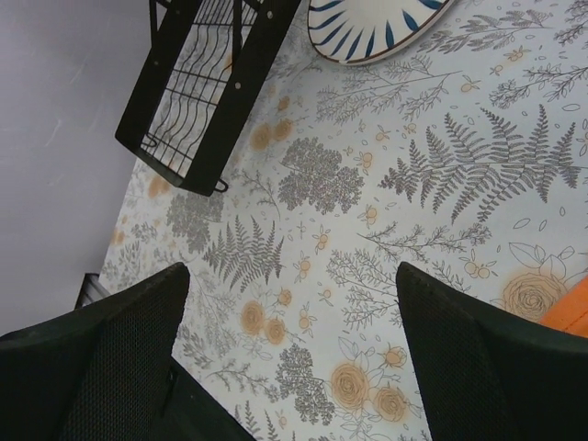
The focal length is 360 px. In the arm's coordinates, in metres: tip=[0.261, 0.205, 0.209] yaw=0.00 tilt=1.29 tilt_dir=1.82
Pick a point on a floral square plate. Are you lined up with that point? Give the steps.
Floral square plate: at (350, 31)
Where the gripper would land if lowered straight down: (450, 306)
Error right in the picture ~ -0.064 m
Error up in the picture ~ 0.312 m
Picture right, in the arm's axes = (cos(yaw), sin(yaw)) = (cos(0.00), sin(0.00)) = (1.000, 0.000)
Picture up, in the arm's axes = (-sin(yaw), cos(yaw)) = (0.000, 1.000)
Move = error right * picture right + error up * picture up = -0.064 * (1.000, 0.000) + 0.312 * (0.000, 1.000) = (-0.064, 0.312) m
New position = tip + move = (0.261, 0.205) + (-0.064, 0.312) = (0.197, 0.517) m
Length of the move = sqrt((-0.064)**2 + 0.312**2) = 0.318 m
Lined up (within 0.02 m)? 0.318 >= 0.02, so no
